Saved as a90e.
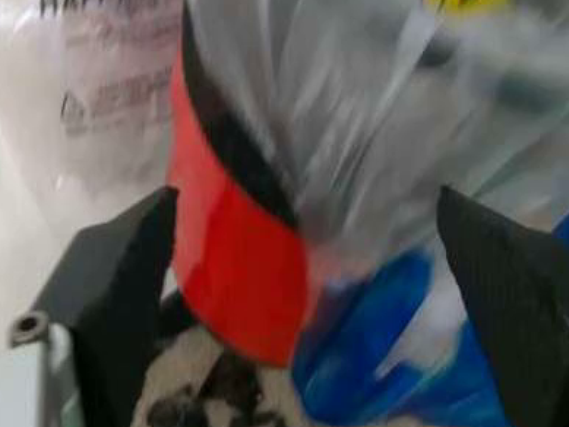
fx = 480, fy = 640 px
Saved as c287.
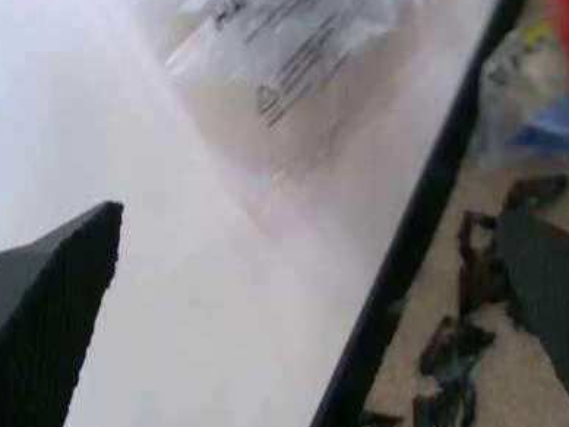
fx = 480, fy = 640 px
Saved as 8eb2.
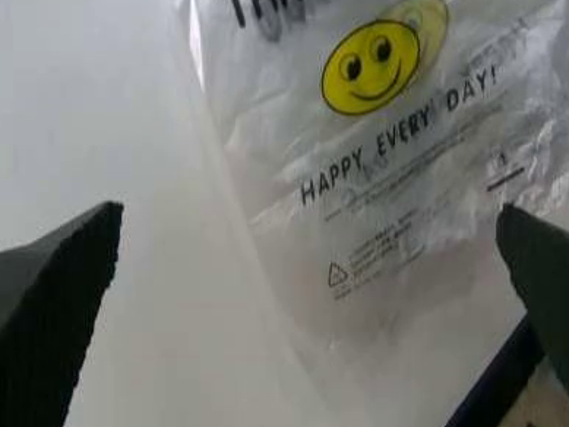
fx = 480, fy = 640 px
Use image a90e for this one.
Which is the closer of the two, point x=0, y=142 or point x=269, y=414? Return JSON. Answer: {"estimate": "point x=0, y=142"}
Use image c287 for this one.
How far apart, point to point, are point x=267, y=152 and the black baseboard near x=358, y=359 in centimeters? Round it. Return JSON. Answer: {"estimate_cm": 21}
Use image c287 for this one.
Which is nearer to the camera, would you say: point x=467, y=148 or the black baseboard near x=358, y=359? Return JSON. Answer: {"estimate": "black baseboard near x=358, y=359"}
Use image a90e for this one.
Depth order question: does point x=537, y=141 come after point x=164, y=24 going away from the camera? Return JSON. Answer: {"estimate": false}
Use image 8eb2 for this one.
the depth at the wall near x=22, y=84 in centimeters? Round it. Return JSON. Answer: {"estimate_cm": 36}
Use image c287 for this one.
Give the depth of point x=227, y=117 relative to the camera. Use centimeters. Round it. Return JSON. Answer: {"estimate_cm": 39}
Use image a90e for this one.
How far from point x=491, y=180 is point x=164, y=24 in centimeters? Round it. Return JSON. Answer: {"estimate_cm": 31}
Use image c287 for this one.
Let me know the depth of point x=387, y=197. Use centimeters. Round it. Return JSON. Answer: {"estimate_cm": 55}
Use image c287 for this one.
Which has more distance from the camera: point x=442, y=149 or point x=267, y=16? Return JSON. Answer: {"estimate": "point x=442, y=149"}
